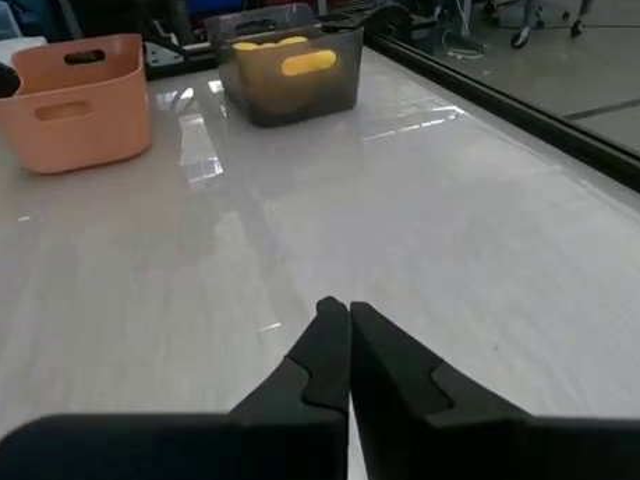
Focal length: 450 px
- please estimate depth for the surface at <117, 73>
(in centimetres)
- Looks like 54.6 centimetres.
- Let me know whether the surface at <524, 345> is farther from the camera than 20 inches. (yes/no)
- No.
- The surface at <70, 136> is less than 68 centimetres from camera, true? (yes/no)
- Yes.
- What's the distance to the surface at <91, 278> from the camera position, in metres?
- It's about 0.299 metres away.
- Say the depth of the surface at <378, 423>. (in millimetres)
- Around 77 millimetres.
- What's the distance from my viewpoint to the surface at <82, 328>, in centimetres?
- It's about 26.2 centimetres away.
